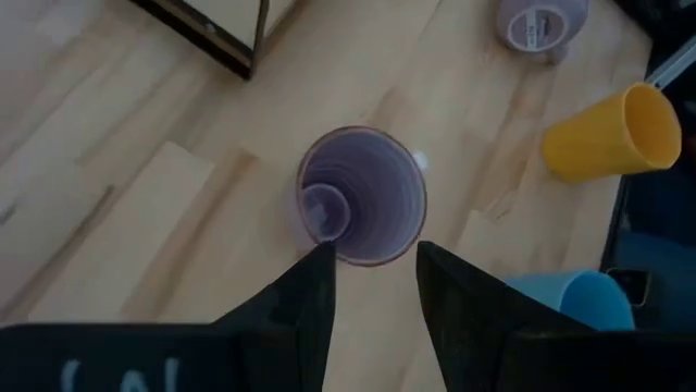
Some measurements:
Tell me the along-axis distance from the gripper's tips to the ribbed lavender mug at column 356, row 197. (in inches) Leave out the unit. 6.9
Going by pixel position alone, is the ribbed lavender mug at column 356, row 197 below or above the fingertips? above
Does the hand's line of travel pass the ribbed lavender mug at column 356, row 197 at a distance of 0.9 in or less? no
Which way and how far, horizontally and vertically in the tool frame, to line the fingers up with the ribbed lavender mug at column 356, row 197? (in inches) left by 0.2 and down by 1.6
